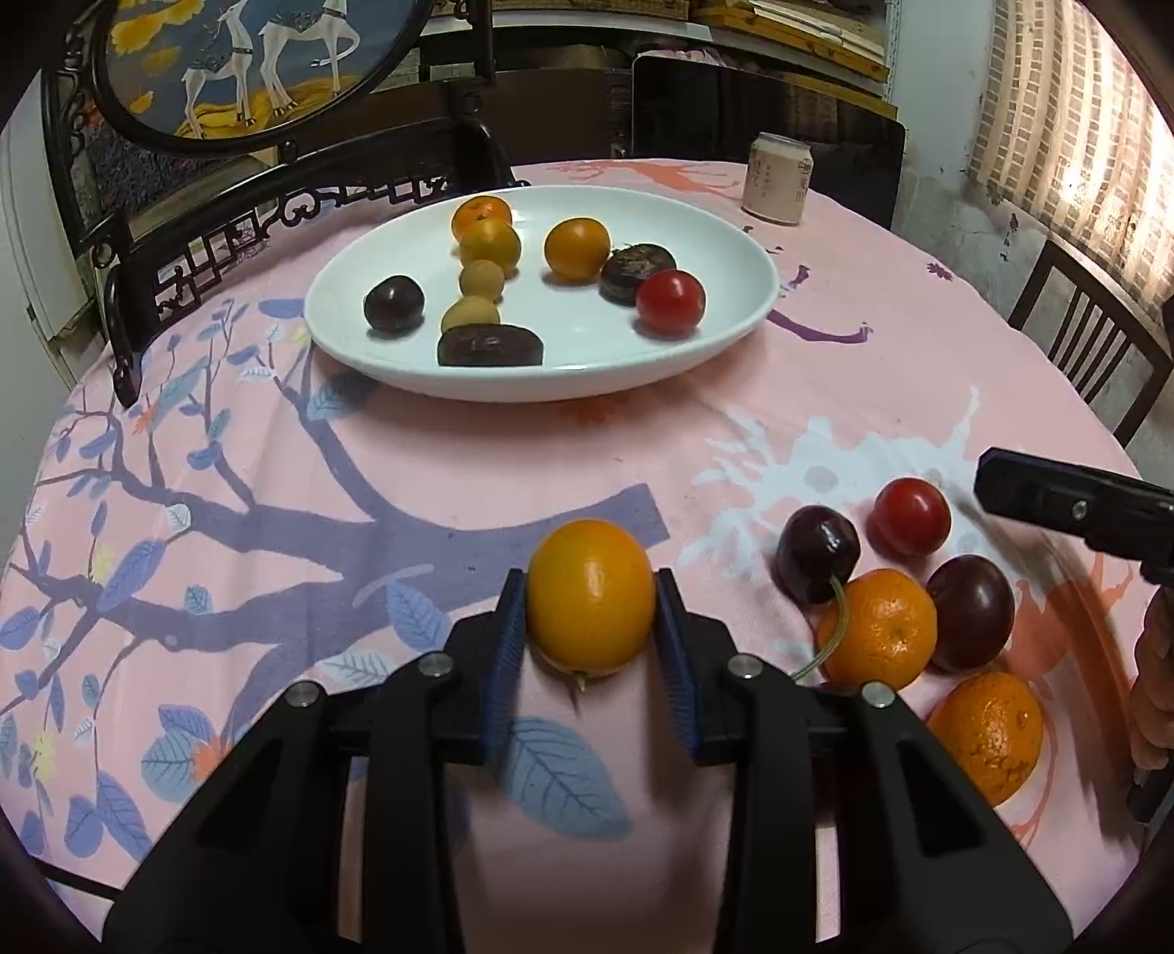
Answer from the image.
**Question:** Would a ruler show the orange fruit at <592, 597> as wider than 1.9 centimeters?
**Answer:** yes

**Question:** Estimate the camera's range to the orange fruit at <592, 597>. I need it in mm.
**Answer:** 98 millimeters

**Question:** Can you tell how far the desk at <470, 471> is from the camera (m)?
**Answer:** 0.160 meters

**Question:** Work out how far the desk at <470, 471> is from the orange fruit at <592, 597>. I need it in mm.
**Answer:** 80 millimeters

